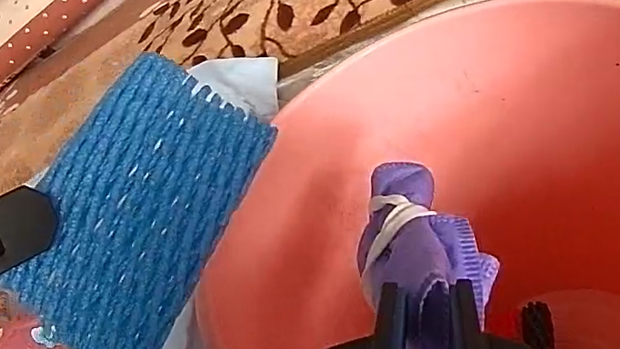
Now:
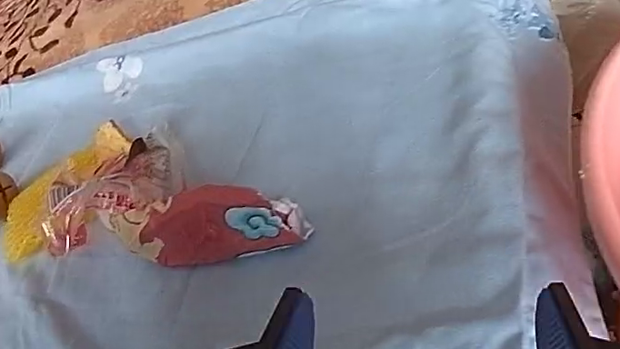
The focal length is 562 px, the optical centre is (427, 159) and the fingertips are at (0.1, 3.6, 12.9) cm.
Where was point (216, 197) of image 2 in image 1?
[28, 322]
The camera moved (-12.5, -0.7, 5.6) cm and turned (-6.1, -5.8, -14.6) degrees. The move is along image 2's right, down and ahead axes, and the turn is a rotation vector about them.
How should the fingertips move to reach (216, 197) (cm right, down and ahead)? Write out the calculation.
Same point in image 1: (28, 322)
Lens distortion: too large to triangulate
Depth ≈ 21.2 cm
Right of the camera ≈ -8.4 cm
Down from the camera ≈ 1.5 cm
Offset = (right, down, depth) − fingertips = (-8.4, 1.5, 21.2) − (0.1, 3.6, 12.9) = (-8.5, -2.1, 8.3) cm
Is that point where the fingertips would close? no
